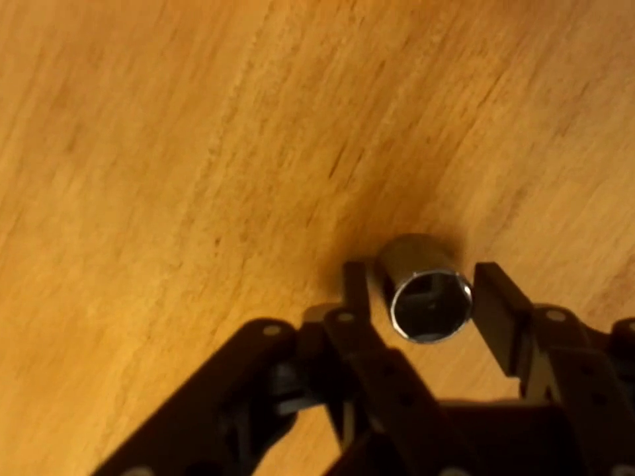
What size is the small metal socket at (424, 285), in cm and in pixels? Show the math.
Actual size ≈ 3.6 cm
Edges: (410, 234), (441, 340)
Apparent size = √((441 - 410)² + (340 - 234)²) = 110 px
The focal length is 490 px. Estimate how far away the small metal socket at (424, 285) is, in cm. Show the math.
Depth = focal length · actual size / apparent size = 490 · 3.6 / 110 = 16.0 cm
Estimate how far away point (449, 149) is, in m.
0.155
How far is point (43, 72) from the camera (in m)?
0.134
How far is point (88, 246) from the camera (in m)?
0.154
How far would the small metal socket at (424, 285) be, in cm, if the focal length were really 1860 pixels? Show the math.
Depth = focal length · actual size / apparent size = 1860 · 3.6 / 110 = 60.9 cm
